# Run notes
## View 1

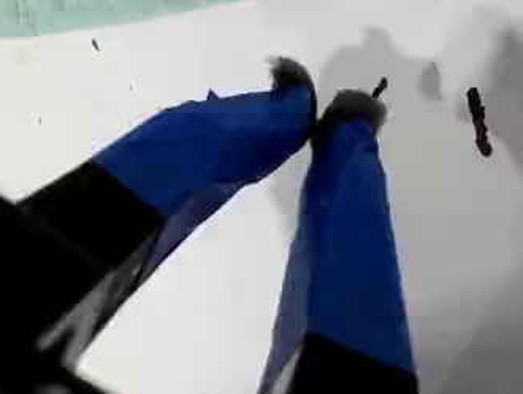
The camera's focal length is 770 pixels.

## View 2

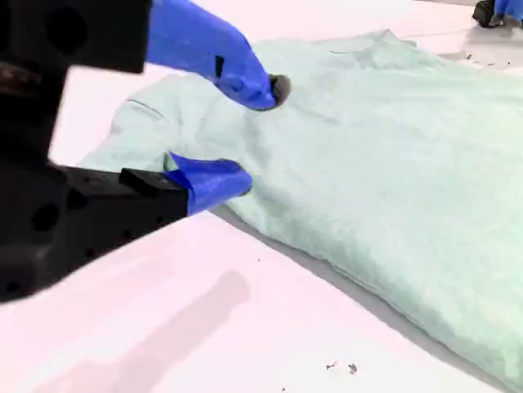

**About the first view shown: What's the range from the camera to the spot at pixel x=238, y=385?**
23.2 cm

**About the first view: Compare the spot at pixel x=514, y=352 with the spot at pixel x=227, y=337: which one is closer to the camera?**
the spot at pixel x=514, y=352

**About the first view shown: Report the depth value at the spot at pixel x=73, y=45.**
23.9 cm

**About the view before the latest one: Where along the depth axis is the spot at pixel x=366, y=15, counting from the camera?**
18.7 cm

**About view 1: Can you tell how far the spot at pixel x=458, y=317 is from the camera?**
19.1 cm

